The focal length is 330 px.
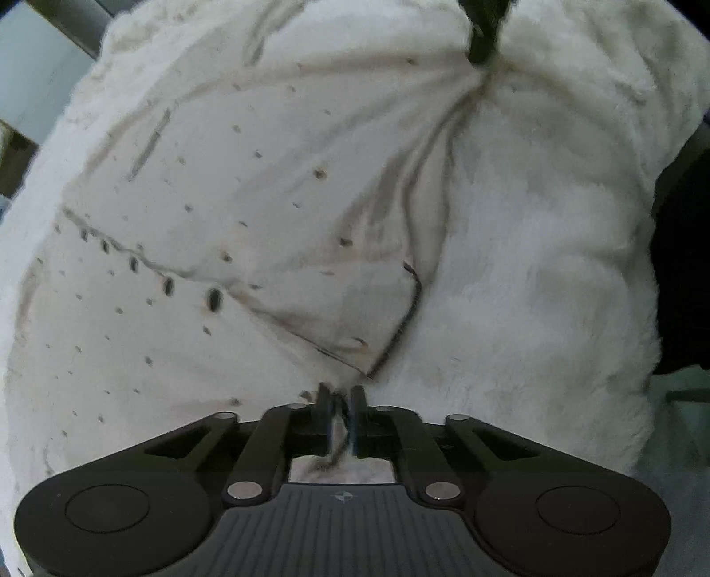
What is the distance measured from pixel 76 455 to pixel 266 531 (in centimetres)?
36.1

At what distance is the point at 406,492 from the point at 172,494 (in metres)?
0.049

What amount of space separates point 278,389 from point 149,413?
0.409 feet

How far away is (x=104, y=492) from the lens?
50 millimetres

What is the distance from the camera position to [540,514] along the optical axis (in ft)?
0.159

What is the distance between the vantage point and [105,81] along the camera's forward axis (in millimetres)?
539

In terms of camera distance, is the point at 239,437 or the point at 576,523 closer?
the point at 576,523

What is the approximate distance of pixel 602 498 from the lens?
1.87 inches

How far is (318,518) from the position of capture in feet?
0.176

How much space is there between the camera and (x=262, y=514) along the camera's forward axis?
0.053 metres

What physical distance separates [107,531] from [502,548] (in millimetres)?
70

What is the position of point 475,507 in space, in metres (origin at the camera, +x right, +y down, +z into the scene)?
(0.025, 0.037, 0.055)

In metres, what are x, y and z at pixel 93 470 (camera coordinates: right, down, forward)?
(-0.060, 0.036, 0.056)

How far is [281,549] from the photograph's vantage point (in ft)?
0.147

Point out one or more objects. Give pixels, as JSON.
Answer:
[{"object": "fleece garment", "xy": [532, 275]}, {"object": "dark grey bar", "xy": [84, 20]}]

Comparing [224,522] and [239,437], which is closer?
[224,522]

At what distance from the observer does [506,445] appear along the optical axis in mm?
80

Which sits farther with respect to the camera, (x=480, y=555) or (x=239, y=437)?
(x=239, y=437)
